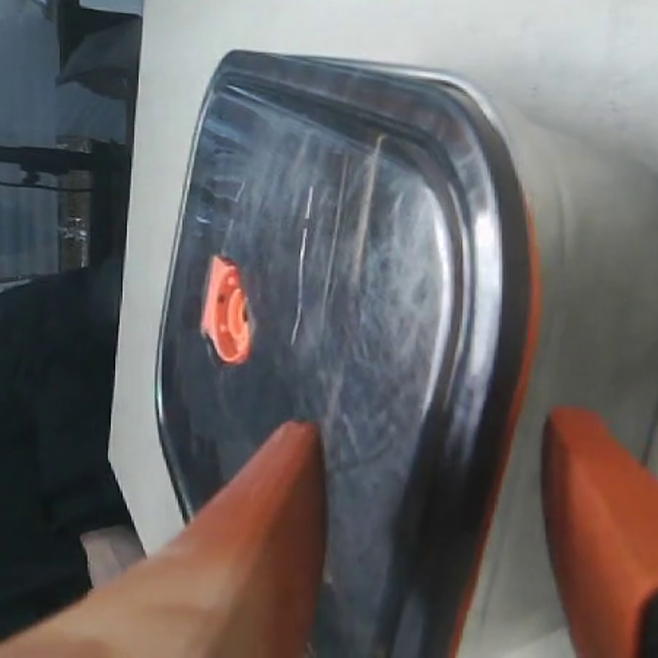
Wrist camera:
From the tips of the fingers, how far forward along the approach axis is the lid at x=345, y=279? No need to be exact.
4 cm
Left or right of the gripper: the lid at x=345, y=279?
left
